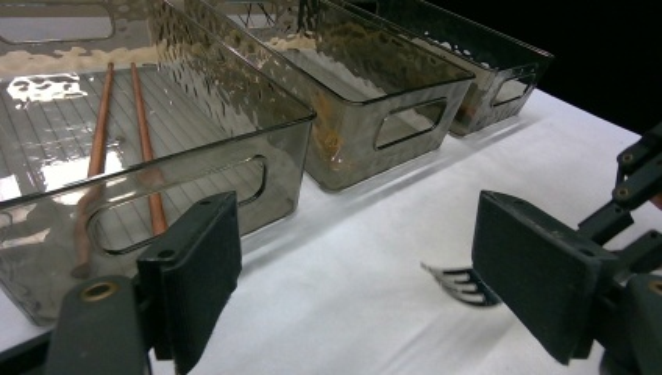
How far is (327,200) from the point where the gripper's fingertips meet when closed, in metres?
0.138

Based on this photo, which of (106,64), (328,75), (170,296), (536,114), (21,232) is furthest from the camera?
(536,114)

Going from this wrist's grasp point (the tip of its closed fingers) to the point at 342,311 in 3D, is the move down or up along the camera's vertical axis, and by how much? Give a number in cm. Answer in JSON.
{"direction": "down", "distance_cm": 6.0}

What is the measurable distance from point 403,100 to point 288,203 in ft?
0.352

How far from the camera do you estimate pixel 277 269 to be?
19.8 centimetres

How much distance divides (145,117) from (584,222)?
332 millimetres

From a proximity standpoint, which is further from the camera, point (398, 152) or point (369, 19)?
point (369, 19)

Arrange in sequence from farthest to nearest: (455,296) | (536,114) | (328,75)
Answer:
(536,114) > (328,75) > (455,296)

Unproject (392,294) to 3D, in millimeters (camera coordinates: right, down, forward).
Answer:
(36, 63, 200)

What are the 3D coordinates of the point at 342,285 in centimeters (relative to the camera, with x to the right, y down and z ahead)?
(0.7, 5.7, 19.8)

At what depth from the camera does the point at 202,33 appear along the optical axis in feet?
0.864

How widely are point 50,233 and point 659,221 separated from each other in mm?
450

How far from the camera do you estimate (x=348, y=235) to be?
0.229 metres

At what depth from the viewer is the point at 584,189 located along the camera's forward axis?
1.084ft

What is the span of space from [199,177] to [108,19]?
0.268 m

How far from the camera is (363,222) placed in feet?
0.791

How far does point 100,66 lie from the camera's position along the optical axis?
1.085 feet

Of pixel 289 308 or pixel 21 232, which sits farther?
pixel 289 308

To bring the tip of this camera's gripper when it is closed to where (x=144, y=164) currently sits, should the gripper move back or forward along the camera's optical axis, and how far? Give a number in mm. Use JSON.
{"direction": "forward", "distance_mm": 20}

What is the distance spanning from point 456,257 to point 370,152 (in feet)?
0.312

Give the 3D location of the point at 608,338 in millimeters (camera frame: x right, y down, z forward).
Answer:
(52, 28, 63)

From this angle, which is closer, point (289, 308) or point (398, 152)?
point (289, 308)

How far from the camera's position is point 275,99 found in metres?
0.214

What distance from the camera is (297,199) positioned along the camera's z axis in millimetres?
227

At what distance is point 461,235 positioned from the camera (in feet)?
0.818

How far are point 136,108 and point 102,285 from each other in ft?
0.897

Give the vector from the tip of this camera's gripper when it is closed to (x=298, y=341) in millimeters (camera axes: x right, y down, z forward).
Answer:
(-26, 69, 55)
